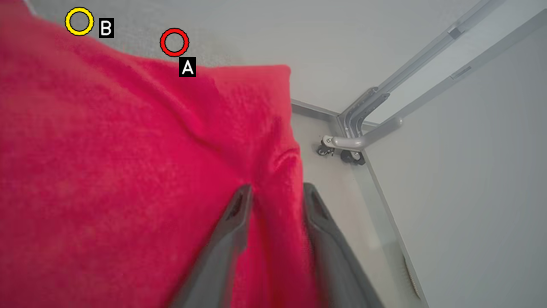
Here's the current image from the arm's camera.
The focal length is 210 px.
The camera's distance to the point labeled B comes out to 14.5cm.
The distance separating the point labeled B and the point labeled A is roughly 7.0cm.
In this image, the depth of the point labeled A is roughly 19.2cm.
